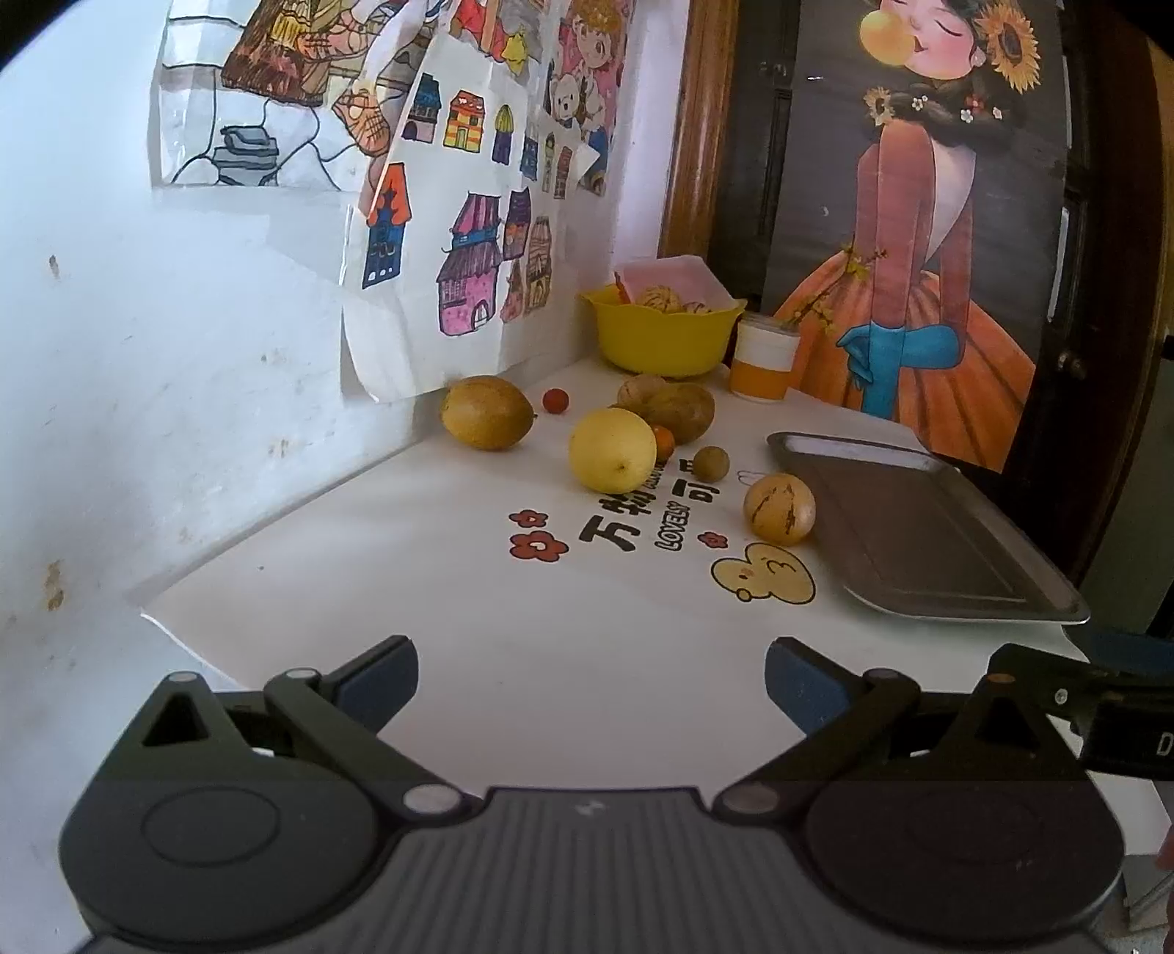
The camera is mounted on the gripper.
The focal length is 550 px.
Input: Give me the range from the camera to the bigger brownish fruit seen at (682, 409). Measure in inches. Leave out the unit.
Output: 17.4
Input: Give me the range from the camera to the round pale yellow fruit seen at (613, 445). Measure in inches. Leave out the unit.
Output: 13.0
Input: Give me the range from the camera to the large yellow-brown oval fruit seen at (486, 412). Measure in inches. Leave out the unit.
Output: 14.6
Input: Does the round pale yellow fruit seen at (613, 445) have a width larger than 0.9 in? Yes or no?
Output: Yes.
